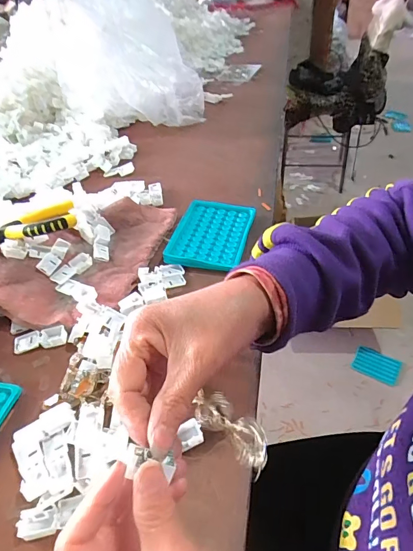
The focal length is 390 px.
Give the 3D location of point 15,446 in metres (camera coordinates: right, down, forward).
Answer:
(-0.163, 0.146, 0.335)

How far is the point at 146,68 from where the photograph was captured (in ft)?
2.549

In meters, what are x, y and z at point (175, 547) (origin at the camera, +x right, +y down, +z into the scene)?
(-0.014, 0.128, 0.183)

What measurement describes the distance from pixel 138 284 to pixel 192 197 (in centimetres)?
23.5

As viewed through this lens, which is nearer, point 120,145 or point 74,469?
point 74,469

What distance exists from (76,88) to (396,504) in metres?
0.843

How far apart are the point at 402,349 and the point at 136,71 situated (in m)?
1.111

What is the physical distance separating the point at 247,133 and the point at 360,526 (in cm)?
72.0

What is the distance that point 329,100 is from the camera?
1.700 meters

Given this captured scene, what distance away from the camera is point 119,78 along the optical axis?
757mm

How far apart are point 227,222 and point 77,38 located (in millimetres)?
456

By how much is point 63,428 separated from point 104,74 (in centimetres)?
66.4

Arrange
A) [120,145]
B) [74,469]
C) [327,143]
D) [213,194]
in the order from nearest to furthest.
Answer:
1. [74,469]
2. [213,194]
3. [120,145]
4. [327,143]

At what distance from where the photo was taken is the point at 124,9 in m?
0.715

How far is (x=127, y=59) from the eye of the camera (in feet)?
2.444

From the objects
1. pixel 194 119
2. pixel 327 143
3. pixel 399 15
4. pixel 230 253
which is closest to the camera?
pixel 230 253

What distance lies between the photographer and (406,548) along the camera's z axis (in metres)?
0.232

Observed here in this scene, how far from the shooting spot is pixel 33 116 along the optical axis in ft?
2.737

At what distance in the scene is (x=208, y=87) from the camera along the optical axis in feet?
3.218

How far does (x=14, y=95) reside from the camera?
0.826 m

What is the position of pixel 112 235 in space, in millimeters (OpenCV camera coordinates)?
(-129, -55, 541)

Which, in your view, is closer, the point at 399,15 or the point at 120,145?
the point at 120,145

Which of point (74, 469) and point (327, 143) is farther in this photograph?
point (327, 143)
